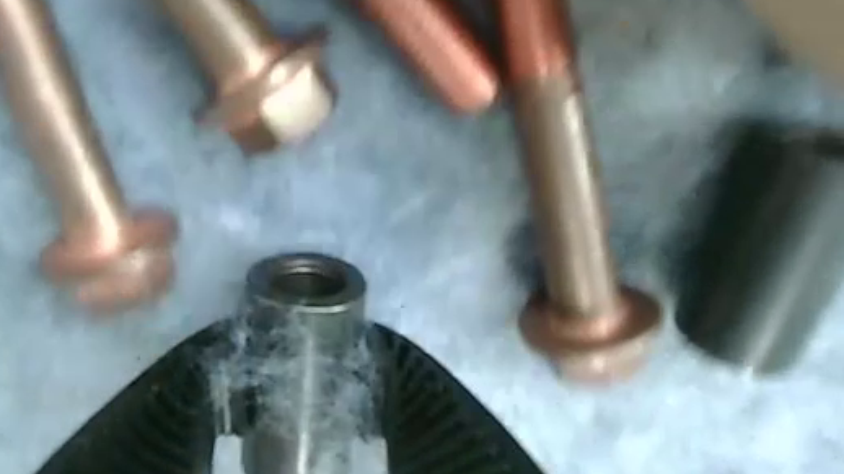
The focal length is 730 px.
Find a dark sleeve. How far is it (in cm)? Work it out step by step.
Position in the image: (764, 245)
Endpoints: (730, 362), (808, 125)
Apparent size = sqrt((808 - 730)**2 + (362 - 125)**2) = 250 px
Actual size ~ 3.4 cm
Depth = focal length * actual size / apparent size = 730 * 3.4 / 250 = 9.9 cm
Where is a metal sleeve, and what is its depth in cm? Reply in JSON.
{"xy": [302, 300], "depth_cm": 10.0}
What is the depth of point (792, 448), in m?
0.13
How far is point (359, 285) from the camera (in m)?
0.11
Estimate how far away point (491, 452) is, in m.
0.09
